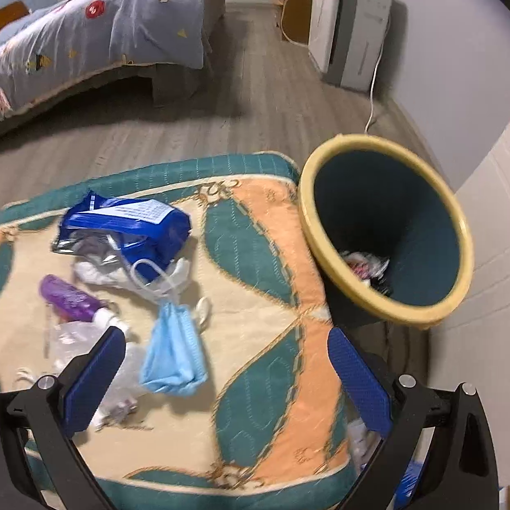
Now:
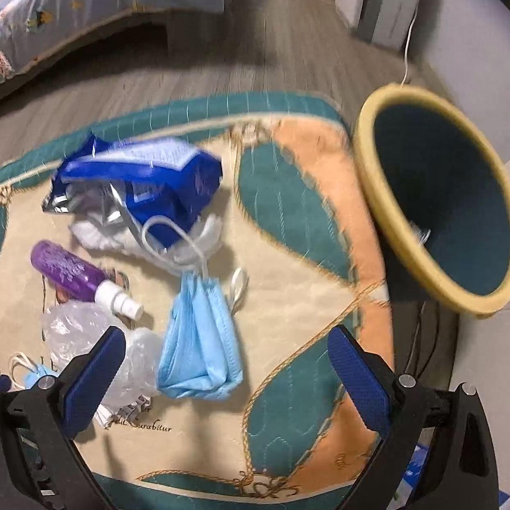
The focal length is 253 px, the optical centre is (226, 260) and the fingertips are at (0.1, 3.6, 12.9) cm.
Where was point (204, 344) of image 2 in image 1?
[176, 352]
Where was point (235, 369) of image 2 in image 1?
[201, 372]
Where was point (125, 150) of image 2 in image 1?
[117, 206]
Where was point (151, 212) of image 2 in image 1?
[137, 256]
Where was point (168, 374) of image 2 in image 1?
[149, 373]
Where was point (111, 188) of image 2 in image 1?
[107, 237]
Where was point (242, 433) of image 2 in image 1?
[212, 429]
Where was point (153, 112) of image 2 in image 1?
[139, 173]
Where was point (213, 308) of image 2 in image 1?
[183, 326]
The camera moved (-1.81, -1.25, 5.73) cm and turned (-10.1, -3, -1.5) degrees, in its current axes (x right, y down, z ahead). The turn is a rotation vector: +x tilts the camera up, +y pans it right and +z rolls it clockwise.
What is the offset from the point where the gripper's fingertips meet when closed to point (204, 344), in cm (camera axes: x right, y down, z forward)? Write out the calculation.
In image 1: (176, 352)
Lens distortion: too large to triangulate
Depth ~ 14.6 cm
Right of the camera ~ -1.3 cm
Down from the camera ~ 5.1 cm
From the fingertips = (right, down, depth) - fingertips = (-1.3, 5.1, 14.6) - (0.1, 3.6, 12.9) = (-1.4, 1.5, 1.7) cm
Would the fingertips close on that exact spot? no
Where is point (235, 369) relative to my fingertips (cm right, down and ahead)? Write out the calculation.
In image 1: (201, 372)
Lens distortion: too large to triangulate
Depth ~ 14.7 cm
Right of the camera ~ 0.6 cm
Down from the camera ~ 6.8 cm
From the fingertips = (right, down, depth) - fingertips = (0.6, 6.8, 14.7) - (0.1, 3.6, 12.9) = (0.5, 3.2, 1.8) cm
Would the fingertips close on that exact spot? no
